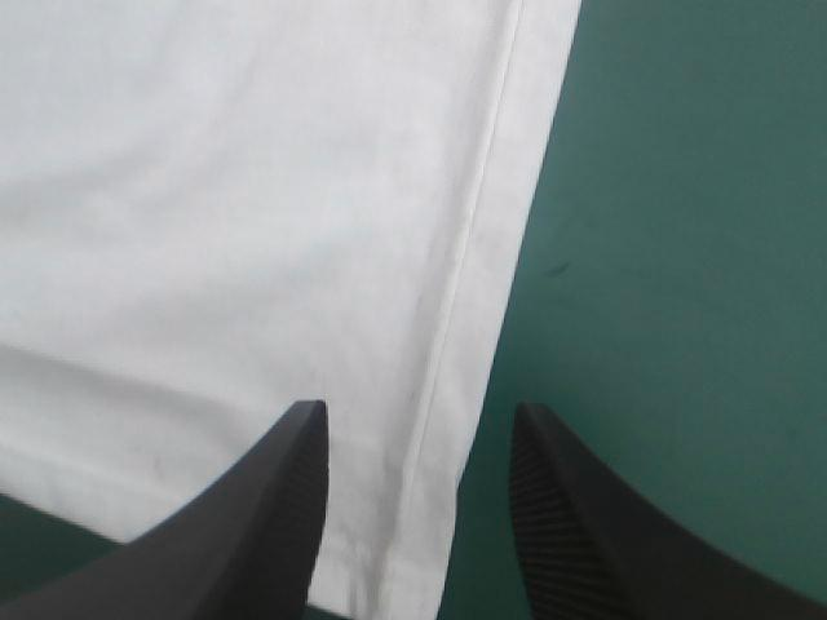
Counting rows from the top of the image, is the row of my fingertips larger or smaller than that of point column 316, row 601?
smaller

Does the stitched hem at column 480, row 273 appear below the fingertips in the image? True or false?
false

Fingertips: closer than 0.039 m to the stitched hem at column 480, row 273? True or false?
false

